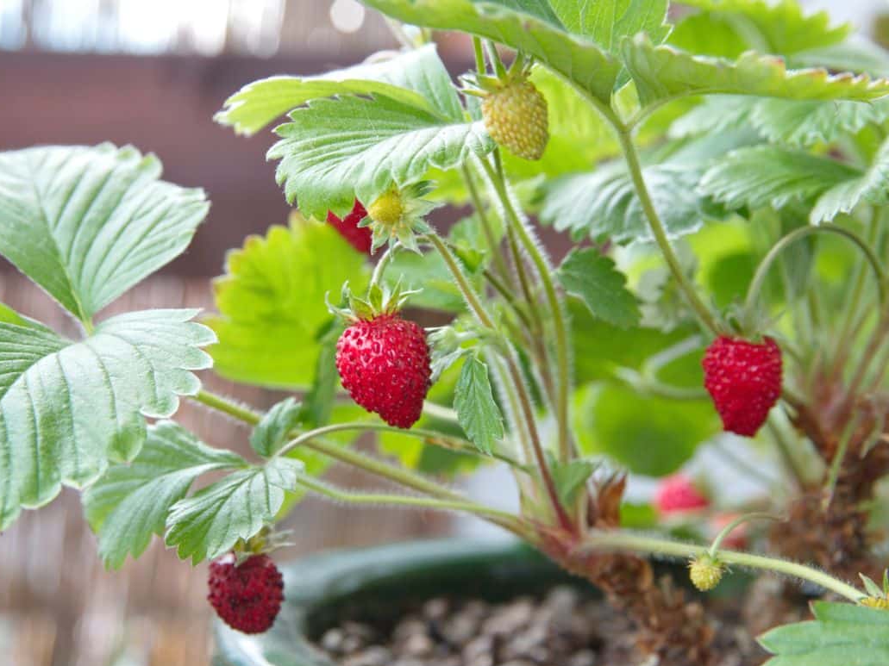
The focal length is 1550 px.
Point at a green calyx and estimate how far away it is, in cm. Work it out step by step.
Location: (399, 216)
Edges: (372, 242), (432, 187)
Size in pixels = sqrt((432 - 372)^2 + (242 - 187)^2) = 81 px
Actual size: about 1.2 cm
Depth = focal length * actual size / size in pixels = 1550 * 1.2 / 81 = 23.0 cm
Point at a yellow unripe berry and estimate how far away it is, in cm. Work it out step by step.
Location: (517, 119)
Edges: (504, 86), (534, 159)
Size in pixels = sqrt((534 - 504)^2 + (159 - 86)^2) = 79 px
Actual size: about 1.1 cm
Depth = focal length * actual size / size in pixels = 1550 * 1.1 / 79 = 21.6 cm
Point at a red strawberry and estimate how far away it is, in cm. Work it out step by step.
Location: (385, 367)
Edges: (366, 320), (410, 426)
Size in pixels = sqrt((410 - 366)^2 + (426 - 320)^2) = 115 px
Actual size: about 1.7 cm
Depth = focal length * actual size / size in pixels = 1550 * 1.7 / 115 = 22.9 cm
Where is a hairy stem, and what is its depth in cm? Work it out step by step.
Location: (723, 556)
Edges: (587, 535), (864, 595)
Size in pixels = sqrt((864 - 587)^2 + (595 - 535)^2) = 283 px
Actual size: about 4.5 cm
Depth = focal length * actual size / size in pixels = 1550 * 4.5 / 283 = 24.6 cm
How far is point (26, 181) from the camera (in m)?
0.285
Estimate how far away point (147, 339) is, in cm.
23.1
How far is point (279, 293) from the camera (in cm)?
33.2
